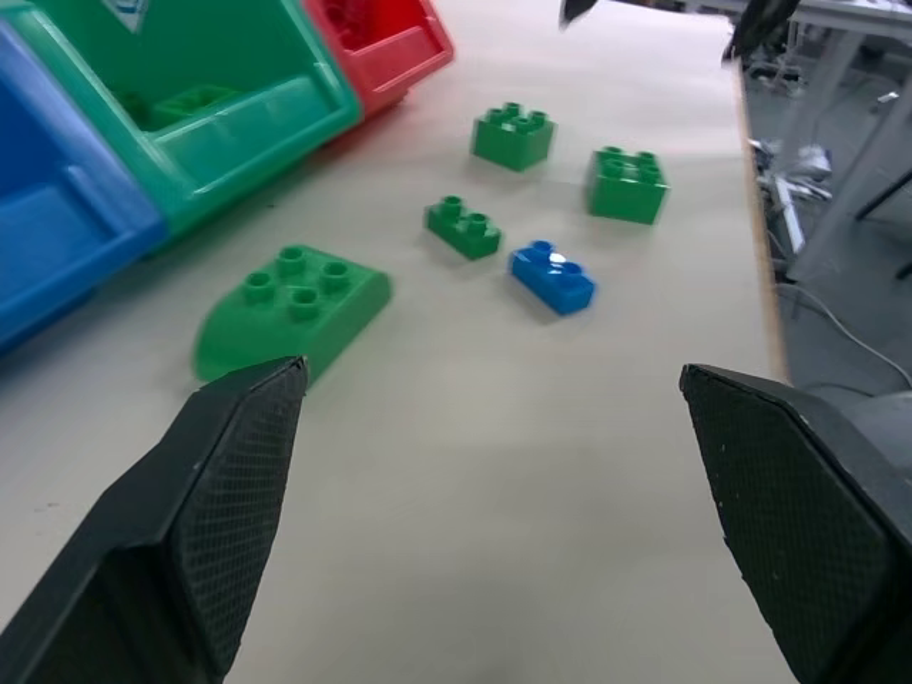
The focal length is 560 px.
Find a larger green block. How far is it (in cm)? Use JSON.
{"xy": [308, 302], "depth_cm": 16.1}
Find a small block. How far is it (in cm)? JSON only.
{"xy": [559, 281], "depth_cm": 19.7}
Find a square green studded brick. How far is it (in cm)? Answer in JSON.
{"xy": [624, 184], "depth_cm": 24.8}
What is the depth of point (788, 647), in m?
0.07
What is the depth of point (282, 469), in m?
0.09
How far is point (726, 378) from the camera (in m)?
0.09
